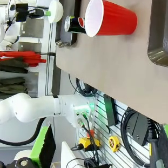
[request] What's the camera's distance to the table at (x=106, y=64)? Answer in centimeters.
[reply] 59.6 centimeters
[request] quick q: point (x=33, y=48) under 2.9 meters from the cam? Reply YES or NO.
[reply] NO
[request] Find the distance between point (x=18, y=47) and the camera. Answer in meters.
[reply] 3.891 meters
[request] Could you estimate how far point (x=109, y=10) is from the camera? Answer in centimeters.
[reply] 40.4 centimeters
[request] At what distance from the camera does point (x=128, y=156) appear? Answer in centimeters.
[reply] 73.2 centimeters
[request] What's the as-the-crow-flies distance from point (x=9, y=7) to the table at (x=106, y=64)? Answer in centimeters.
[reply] 55.6 centimeters
